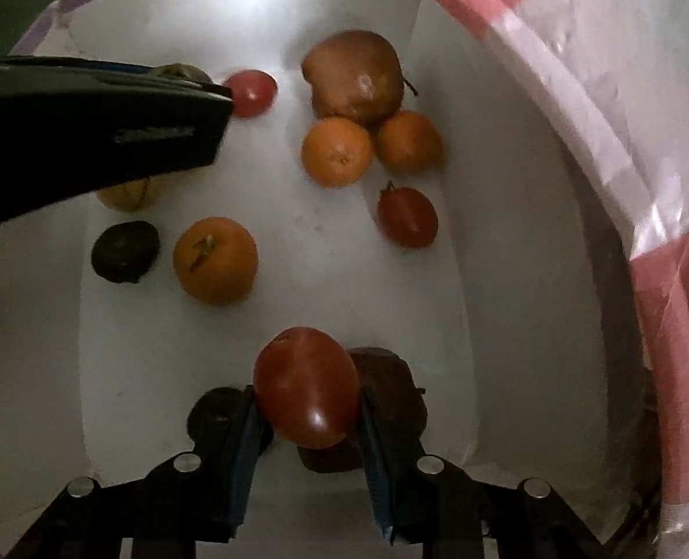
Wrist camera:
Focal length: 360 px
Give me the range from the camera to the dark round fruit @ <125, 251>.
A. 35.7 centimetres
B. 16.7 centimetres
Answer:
B.
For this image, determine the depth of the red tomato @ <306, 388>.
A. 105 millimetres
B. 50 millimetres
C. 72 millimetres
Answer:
A.
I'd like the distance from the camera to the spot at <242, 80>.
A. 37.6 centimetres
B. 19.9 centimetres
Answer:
B.
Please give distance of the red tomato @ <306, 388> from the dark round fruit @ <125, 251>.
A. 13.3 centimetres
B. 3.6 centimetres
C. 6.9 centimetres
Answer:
A.
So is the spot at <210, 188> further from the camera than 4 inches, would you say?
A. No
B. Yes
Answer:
B.
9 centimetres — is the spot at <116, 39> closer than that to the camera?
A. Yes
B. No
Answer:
B.
